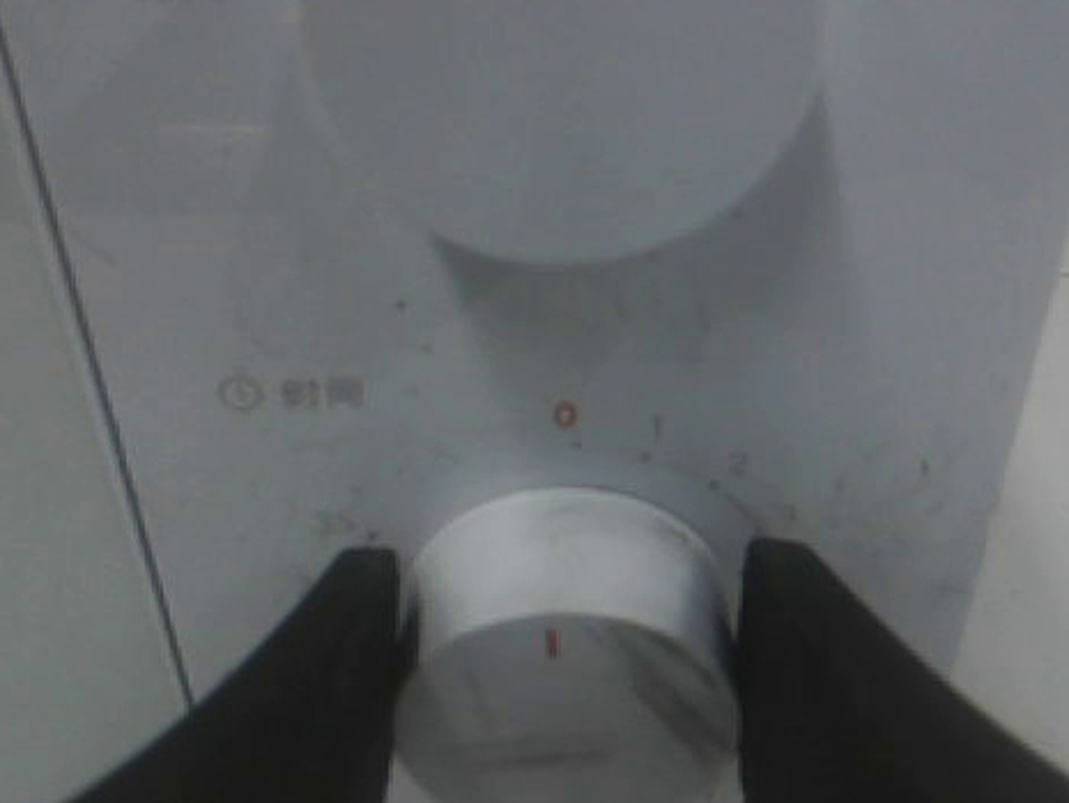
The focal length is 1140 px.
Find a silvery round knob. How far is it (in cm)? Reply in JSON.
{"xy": [557, 663], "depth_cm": 11.3}
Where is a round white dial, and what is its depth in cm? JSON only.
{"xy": [557, 37], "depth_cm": 7.9}
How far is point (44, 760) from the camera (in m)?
0.149
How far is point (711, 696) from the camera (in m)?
0.115
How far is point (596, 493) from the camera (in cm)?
12.3
